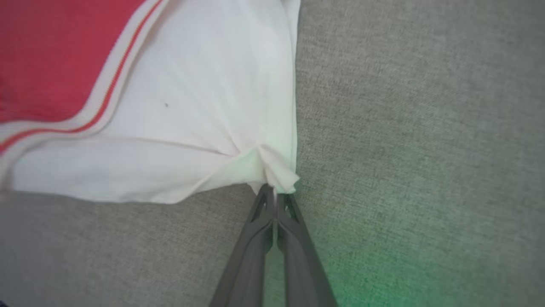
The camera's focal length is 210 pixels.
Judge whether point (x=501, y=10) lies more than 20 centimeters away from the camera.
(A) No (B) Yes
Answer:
(A) No
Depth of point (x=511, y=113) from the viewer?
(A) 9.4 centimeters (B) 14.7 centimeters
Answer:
(A) 9.4 centimeters
